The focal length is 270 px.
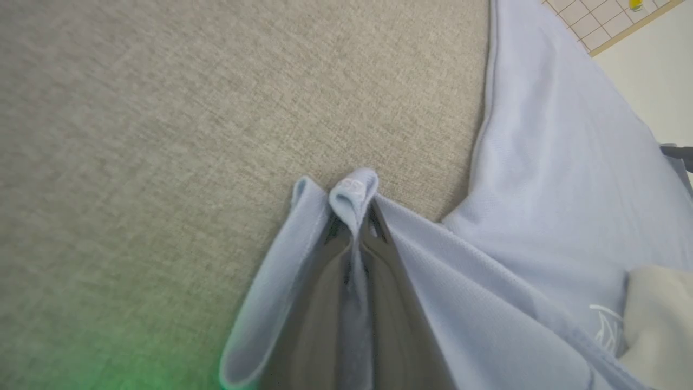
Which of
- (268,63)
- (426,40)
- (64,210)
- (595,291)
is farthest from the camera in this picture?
(595,291)

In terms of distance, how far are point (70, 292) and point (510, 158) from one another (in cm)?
17.6

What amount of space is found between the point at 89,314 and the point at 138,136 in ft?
0.150

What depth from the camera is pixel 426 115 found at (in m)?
0.112

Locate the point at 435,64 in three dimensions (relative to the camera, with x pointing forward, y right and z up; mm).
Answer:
(122, 42, 57)

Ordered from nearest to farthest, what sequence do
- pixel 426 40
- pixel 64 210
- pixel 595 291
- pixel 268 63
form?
pixel 64 210 < pixel 268 63 < pixel 426 40 < pixel 595 291

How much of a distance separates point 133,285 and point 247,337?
32 millimetres

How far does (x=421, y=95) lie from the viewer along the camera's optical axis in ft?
0.373

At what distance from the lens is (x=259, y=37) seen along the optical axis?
0.293 feet

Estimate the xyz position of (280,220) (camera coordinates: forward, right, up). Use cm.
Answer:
(8.0, -2.0, -1.1)

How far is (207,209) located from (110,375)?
0.147 feet

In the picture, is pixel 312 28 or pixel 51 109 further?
pixel 312 28

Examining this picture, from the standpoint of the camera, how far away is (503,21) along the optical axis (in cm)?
15.9

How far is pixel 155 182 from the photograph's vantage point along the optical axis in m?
0.070

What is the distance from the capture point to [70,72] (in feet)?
0.218

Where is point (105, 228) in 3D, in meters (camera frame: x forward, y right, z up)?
(0.064, -0.060, -0.011)

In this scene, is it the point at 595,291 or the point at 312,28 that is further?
the point at 595,291

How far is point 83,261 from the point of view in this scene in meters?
0.061

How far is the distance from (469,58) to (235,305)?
150mm

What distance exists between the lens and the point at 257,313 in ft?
0.236

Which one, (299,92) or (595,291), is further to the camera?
(595,291)

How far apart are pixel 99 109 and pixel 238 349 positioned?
0.074 metres

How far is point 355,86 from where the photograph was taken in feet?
0.330
